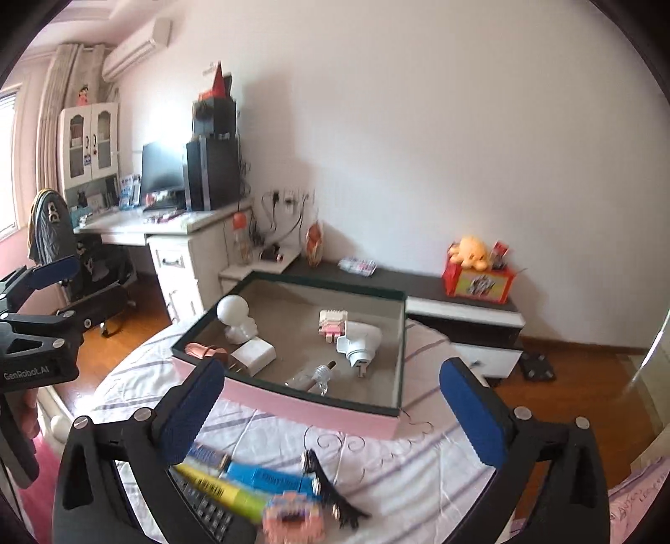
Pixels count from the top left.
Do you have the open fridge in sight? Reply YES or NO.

NO

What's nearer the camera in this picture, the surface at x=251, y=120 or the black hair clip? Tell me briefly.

The black hair clip is closer.

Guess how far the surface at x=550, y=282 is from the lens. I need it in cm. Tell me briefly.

Looks like 114.2 cm.

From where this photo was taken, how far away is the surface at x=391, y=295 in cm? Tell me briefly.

Approximately 42.5 cm.

